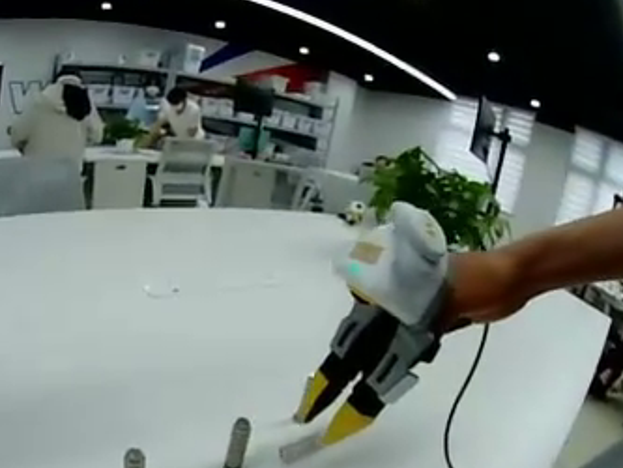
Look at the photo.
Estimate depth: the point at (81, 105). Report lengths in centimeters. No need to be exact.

216

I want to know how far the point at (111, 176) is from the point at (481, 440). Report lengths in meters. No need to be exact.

2.97

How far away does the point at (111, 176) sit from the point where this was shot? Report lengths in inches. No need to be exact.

107

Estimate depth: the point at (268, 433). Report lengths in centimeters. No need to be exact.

35

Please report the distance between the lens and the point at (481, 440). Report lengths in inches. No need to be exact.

16

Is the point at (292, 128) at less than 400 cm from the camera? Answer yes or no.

no

